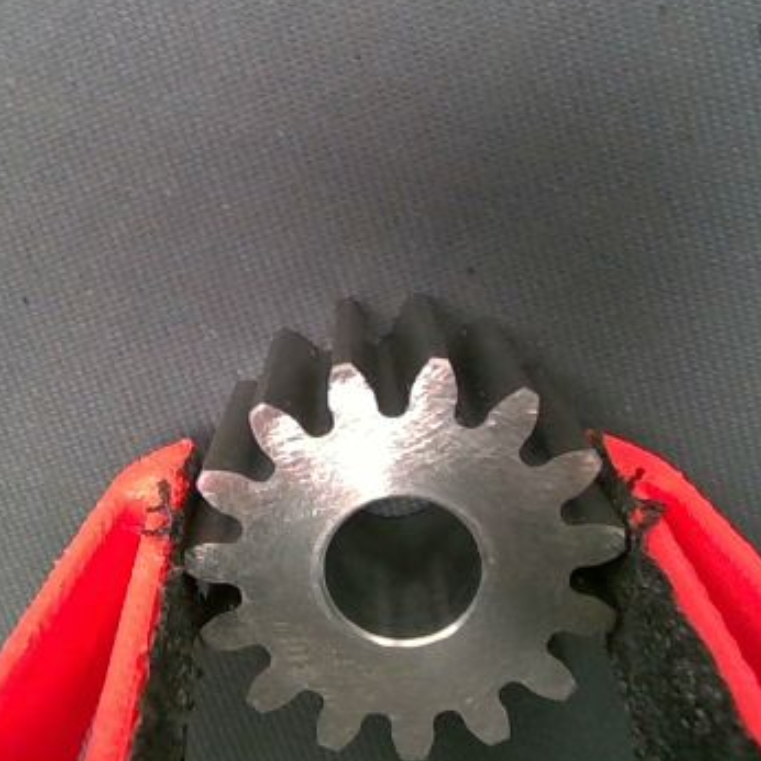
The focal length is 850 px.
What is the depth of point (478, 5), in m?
0.092
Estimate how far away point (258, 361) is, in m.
0.101
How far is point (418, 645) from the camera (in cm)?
8.0
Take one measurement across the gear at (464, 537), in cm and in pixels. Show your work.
True span ≈ 3.8 cm
Endpoints: (205, 498), (609, 559)
Span in pixels = √((609 − 205)² + (559 − 498)²) = 409 px
